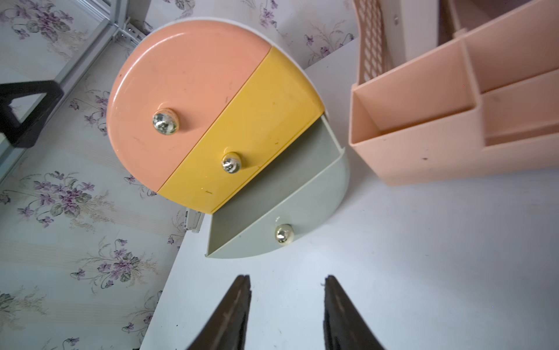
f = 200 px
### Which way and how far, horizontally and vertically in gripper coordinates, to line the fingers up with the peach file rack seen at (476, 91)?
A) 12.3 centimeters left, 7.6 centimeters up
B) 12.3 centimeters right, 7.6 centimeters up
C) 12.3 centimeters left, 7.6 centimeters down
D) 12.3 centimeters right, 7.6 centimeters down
B) 12.3 centimeters right, 7.6 centimeters up

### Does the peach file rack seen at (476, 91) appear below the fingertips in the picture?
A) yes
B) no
B) no

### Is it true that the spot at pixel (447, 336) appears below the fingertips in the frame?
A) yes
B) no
A) yes

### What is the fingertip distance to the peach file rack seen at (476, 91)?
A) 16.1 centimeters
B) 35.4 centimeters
A) 16.1 centimeters

